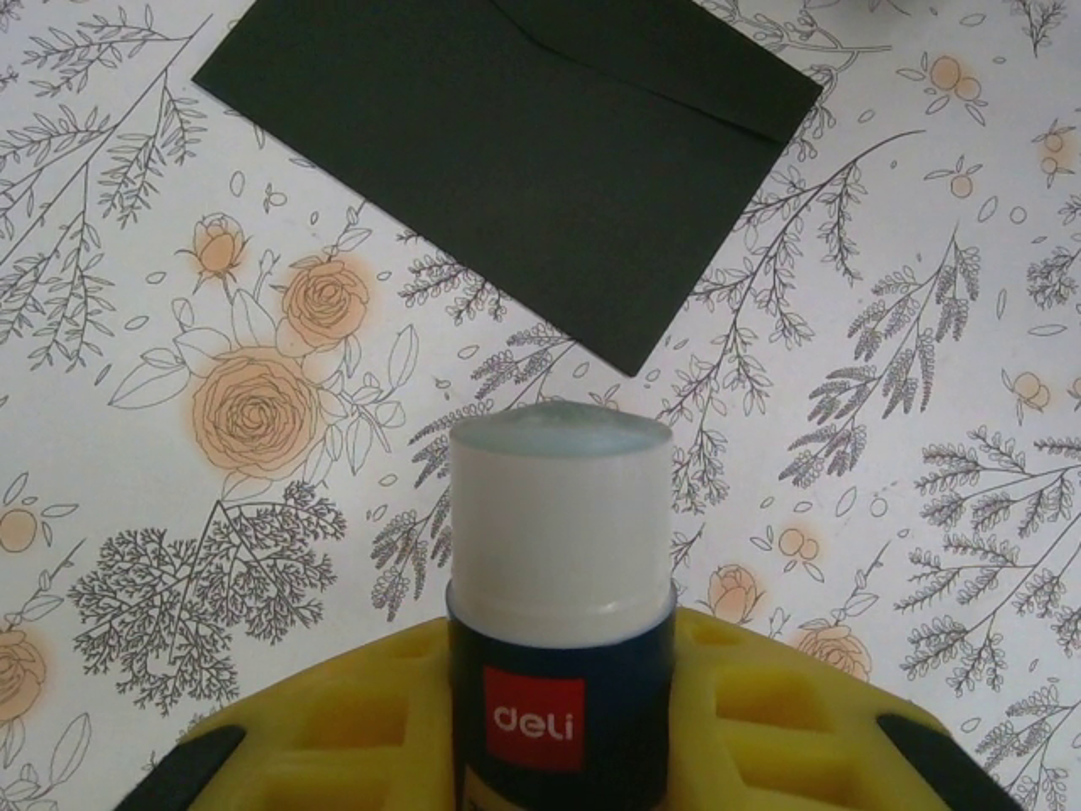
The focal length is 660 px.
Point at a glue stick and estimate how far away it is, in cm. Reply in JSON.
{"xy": [561, 598], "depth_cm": 6.1}
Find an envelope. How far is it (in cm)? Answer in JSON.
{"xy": [580, 147], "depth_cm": 22.0}
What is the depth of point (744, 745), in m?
0.060
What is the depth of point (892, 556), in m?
0.215
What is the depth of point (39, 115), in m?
0.211
